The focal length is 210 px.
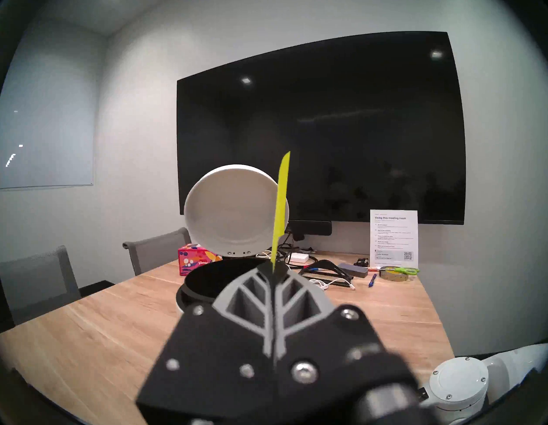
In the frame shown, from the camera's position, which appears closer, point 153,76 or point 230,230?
point 230,230

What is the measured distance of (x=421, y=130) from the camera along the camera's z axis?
0.891 metres

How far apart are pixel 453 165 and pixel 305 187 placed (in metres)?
0.706

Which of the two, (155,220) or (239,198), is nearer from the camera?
(239,198)

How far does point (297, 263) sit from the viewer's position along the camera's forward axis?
3.393ft

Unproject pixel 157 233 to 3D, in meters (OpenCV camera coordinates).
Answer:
(-1.010, 0.179, 1.778)

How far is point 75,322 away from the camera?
493 mm

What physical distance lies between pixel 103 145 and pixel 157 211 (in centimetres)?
111.1

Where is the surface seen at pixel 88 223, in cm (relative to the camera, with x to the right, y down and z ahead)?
(-207.0, 12.1, 209.3)

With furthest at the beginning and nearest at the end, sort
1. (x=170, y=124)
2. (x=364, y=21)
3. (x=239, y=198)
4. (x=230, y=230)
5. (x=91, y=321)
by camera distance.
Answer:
(x=170, y=124), (x=364, y=21), (x=91, y=321), (x=230, y=230), (x=239, y=198)

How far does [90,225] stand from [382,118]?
2.893 meters

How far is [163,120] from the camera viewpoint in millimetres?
1627

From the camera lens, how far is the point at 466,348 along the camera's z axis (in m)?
0.987

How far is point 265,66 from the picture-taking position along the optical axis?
3.710 feet

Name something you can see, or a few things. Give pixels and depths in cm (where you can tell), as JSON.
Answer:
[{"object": "note", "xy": [281, 204]}, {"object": "red tissue box", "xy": [194, 259], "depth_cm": 90.1}]

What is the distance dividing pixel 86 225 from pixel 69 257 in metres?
0.399

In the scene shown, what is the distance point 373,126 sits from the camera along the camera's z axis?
0.968 m

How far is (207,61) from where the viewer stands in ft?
4.662
